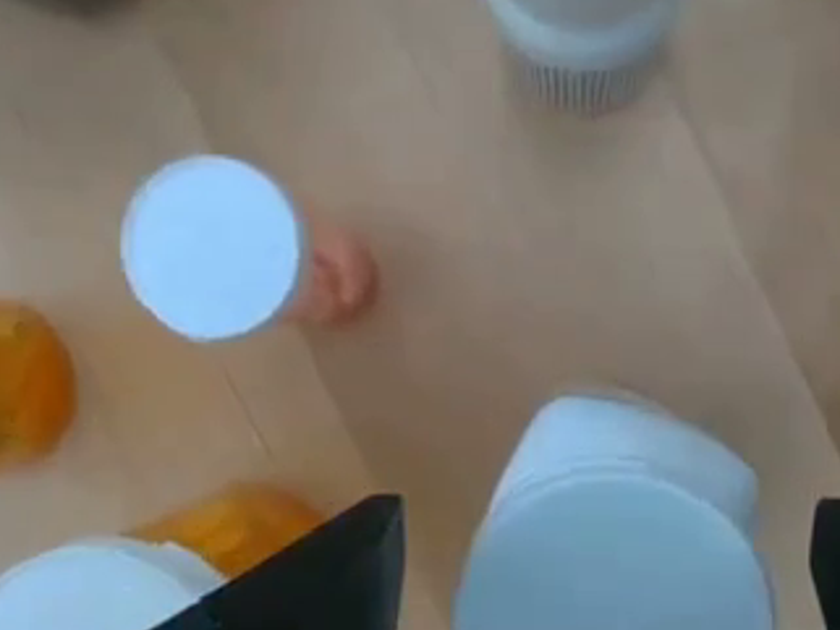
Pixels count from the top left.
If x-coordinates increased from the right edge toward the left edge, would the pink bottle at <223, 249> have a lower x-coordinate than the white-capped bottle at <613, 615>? no
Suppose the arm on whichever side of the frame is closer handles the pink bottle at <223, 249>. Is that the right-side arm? no
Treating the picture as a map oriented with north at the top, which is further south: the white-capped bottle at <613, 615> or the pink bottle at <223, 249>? the white-capped bottle
